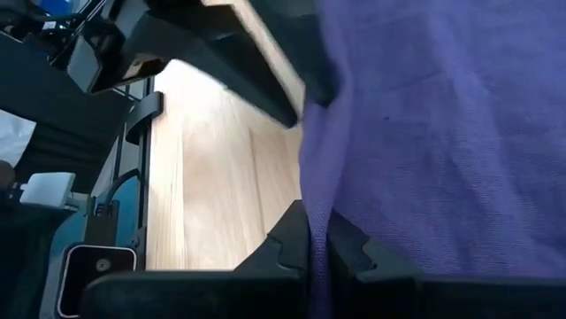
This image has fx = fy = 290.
the point at <427, 99> / the point at <376, 100> distance (meters) = 0.023
the point at <257, 159> depth (meters) = 0.185
camera-to-point at <376, 100> distance (meters) = 0.141
true distance the point at <164, 217> to the point at <474, 37> (meters) = 0.223
nearest pick (the point at <120, 185>, the point at <92, 129>) = point at <120, 185>
the point at <257, 159> to the point at <92, 129> straight line (meters) = 2.039
